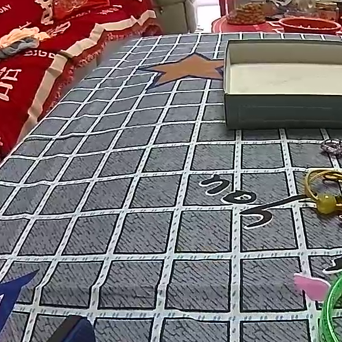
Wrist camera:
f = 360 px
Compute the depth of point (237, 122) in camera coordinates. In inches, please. The distance from the camera to point (237, 122) is 12.6 in.
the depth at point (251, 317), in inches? Along the camera's viewing axis, point (251, 317) is 6.4 in out.
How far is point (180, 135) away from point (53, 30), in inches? Between point (180, 135) and point (53, 30), the distance is 65.6 in.
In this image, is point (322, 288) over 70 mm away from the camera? Yes
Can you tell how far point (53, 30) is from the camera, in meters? From the lens, point (53, 30) is about 1.701 m away.
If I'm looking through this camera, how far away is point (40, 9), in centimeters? The range from the camera to point (40, 9) is 201.8 cm.
